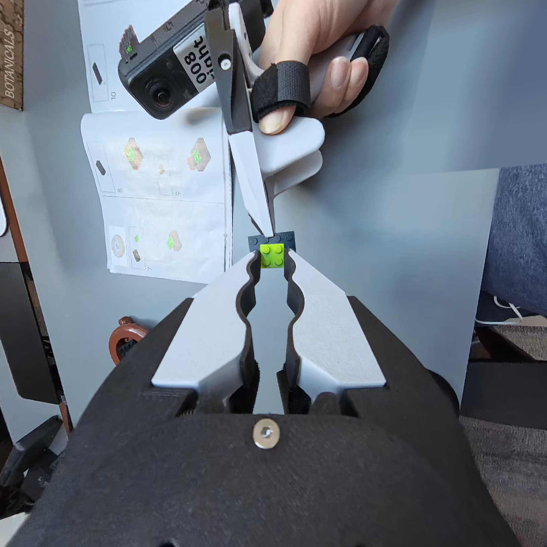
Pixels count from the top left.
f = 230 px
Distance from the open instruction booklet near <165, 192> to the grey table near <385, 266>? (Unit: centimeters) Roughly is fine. About 26 cm.
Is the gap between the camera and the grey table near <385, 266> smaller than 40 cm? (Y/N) Y.
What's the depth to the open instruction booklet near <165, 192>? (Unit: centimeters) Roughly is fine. About 27 cm.
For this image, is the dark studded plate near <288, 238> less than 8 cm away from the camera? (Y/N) N.
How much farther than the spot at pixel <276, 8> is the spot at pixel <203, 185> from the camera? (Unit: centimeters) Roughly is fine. About 11 cm.
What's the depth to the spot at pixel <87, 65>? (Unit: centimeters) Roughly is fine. About 26 cm.
